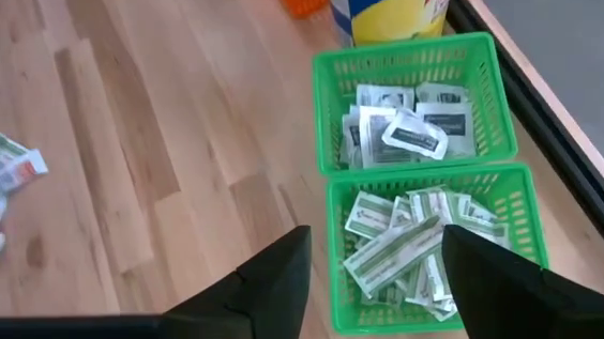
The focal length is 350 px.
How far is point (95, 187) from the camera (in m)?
0.346
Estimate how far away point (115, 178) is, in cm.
34.7
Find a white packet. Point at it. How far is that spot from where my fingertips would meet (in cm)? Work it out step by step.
Where the fingertips would meet: at (382, 237), depth ≈ 10.9 cm
White packet: at (412, 135), depth ≈ 28.5 cm
Forward = object depth - fingertip depth = 28.5 - 10.9 = 17.6 cm
Right of the fingertips ≈ 4.2 cm
Down from the fingertips ≈ -5.4 cm
Total distance = √(forward² + right² + down²) = √(17.6² + 4.2² + (-5.4)²) = 18.9 cm
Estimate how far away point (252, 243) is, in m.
0.316
